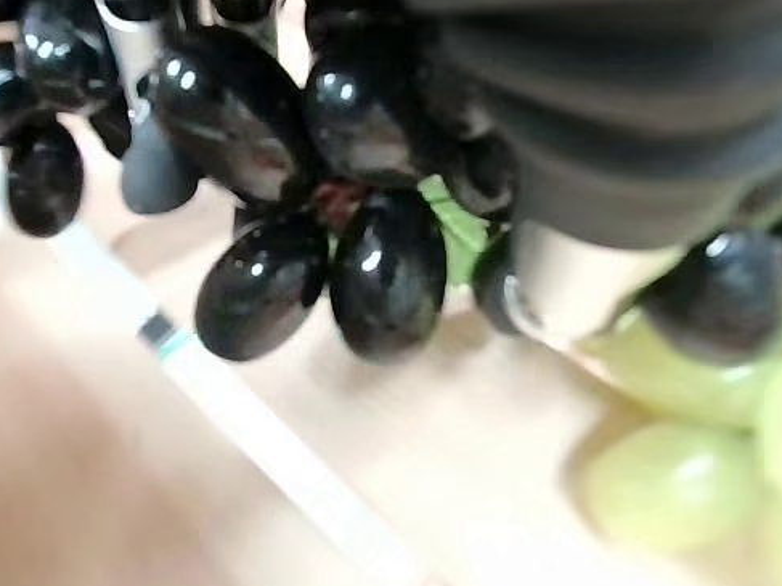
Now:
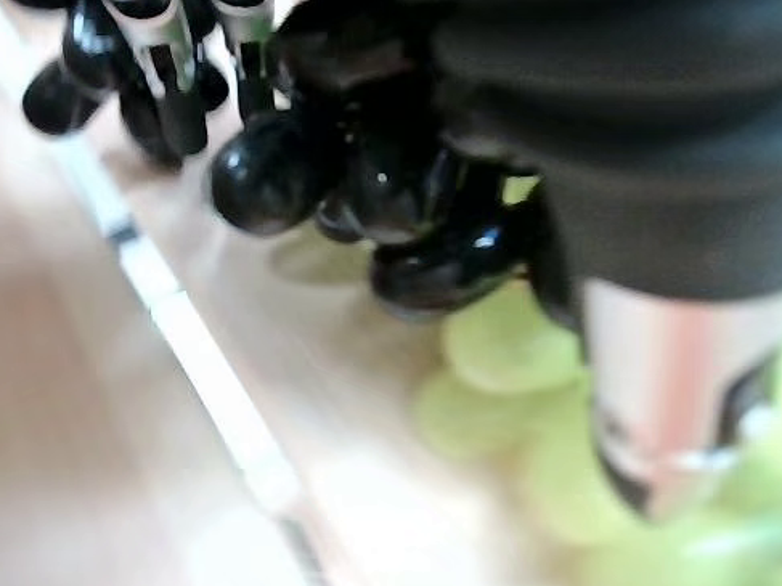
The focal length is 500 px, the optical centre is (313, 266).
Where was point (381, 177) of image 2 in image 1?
moved
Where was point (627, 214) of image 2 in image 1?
on the gripper
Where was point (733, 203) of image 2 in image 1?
on the gripper
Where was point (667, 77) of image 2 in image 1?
on the gripper
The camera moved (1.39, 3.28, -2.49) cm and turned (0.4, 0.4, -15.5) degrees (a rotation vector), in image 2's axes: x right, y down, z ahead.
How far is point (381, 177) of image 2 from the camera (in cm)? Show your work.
In image 1: it moved, so can't triangulate
Estimated depth ≈ 9.4 cm
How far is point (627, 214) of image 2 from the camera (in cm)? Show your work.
In image 1: it moves with the camera, so can't triangulate
Estimated depth ≈ 5.8 cm
